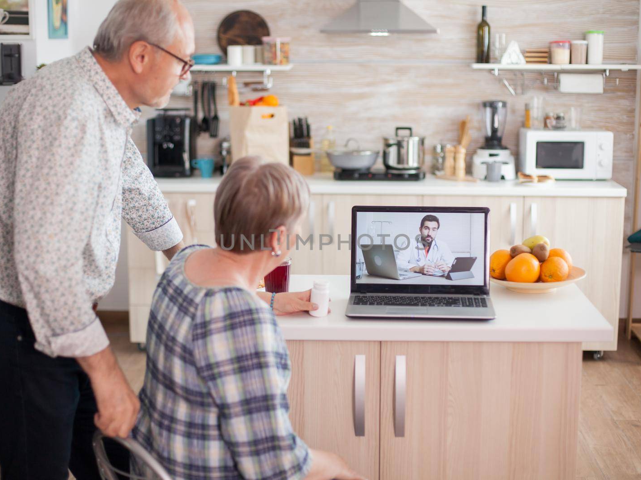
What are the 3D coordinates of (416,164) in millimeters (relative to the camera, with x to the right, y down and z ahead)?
(500, -393, 3878)

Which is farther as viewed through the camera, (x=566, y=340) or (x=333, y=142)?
(x=333, y=142)

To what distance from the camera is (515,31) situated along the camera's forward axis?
4044 mm

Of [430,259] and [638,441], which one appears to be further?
[638,441]

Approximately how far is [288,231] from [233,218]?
11 centimetres

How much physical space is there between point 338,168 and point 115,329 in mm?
1611

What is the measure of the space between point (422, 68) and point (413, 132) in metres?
0.36

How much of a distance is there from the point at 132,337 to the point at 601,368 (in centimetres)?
239

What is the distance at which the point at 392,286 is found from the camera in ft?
6.73

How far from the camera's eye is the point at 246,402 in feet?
4.25

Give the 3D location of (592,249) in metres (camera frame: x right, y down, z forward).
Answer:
(1.34, 0.05, 3.67)

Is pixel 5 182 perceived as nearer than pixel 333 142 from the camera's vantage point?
Yes

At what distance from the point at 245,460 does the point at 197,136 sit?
319 centimetres

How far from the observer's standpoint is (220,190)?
1420mm

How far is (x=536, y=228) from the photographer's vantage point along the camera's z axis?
12.1 feet

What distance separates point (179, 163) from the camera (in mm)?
4002

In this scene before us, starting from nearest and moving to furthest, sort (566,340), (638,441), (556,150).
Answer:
(566,340) → (638,441) → (556,150)

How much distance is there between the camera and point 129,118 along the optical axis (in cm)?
153

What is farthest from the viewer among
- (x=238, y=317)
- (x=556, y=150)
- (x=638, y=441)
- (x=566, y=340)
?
(x=556, y=150)

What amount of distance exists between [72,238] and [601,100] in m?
3.45

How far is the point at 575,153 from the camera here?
386 centimetres

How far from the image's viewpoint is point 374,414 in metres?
1.92

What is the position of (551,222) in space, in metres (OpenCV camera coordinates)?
(1.14, -0.09, 3.68)
